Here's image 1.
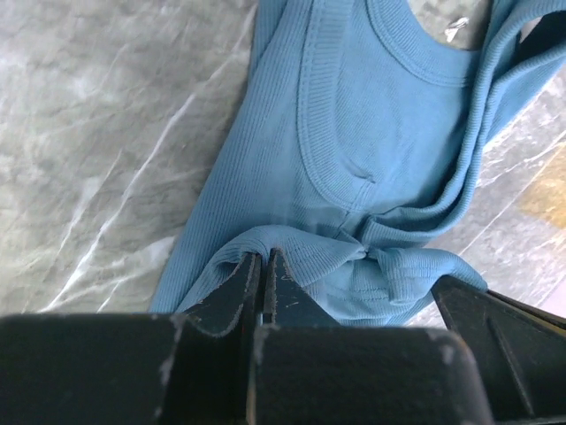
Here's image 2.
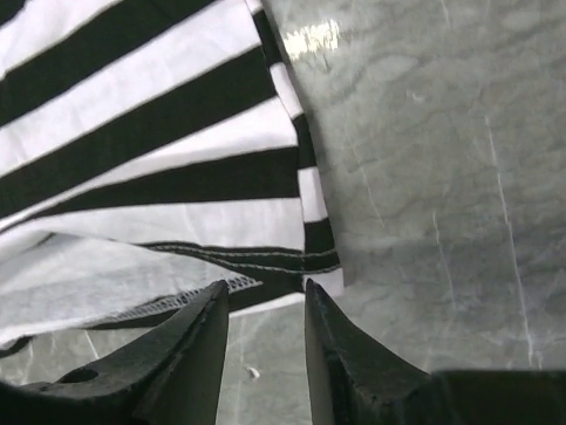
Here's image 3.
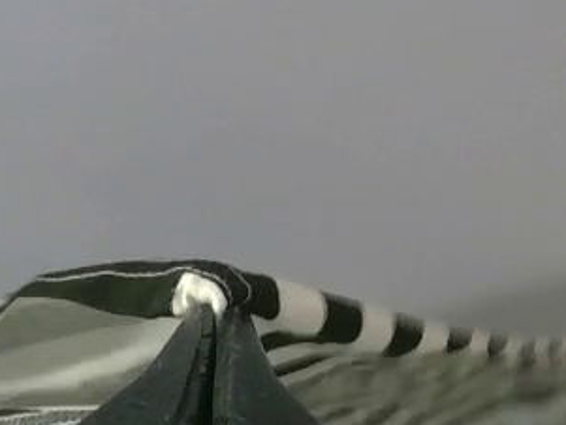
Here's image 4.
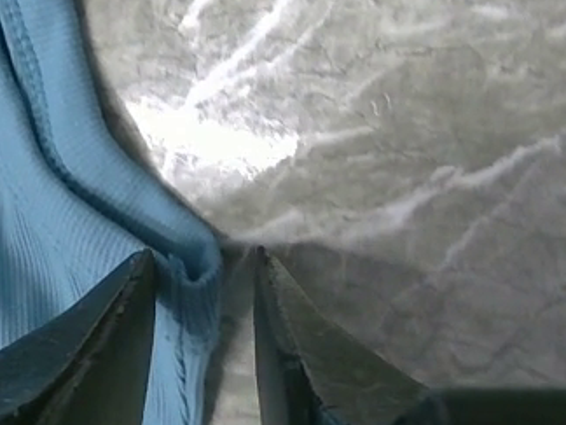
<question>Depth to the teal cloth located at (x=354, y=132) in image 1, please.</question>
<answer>18.2cm.</answer>
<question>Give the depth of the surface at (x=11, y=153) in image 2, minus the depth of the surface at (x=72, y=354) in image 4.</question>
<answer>13.4cm.</answer>
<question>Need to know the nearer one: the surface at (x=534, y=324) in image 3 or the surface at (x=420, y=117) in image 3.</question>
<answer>The surface at (x=420, y=117) in image 3.</answer>
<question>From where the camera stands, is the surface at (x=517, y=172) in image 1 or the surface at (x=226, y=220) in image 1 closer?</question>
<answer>The surface at (x=226, y=220) in image 1.</answer>
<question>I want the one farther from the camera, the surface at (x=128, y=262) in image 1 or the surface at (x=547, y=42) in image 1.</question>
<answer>The surface at (x=547, y=42) in image 1.</answer>
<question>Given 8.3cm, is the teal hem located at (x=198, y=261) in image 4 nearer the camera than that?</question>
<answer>No.</answer>
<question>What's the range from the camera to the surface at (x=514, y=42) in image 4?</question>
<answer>11.8cm.</answer>
